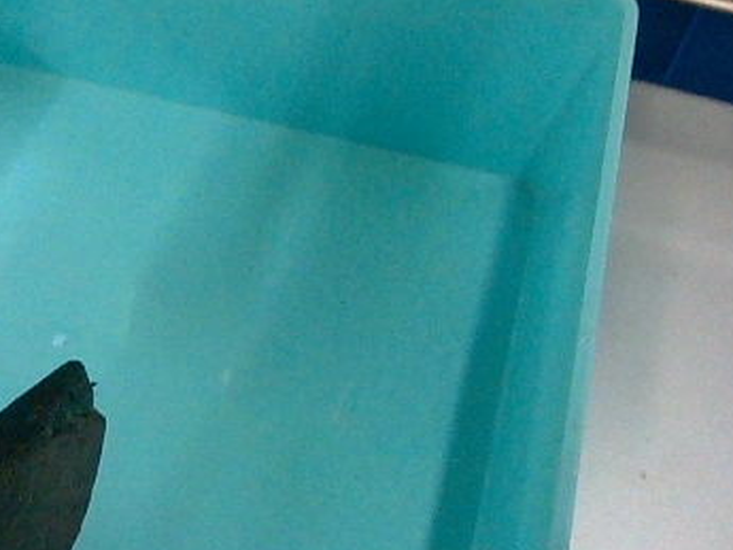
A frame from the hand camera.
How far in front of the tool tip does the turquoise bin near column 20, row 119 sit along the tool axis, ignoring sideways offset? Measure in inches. 9.3 in
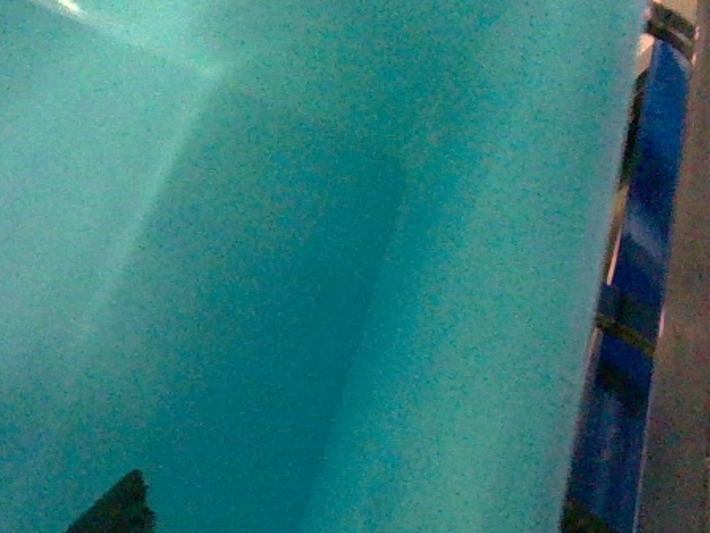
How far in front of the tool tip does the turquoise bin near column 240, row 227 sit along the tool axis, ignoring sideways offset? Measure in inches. 4.0 in
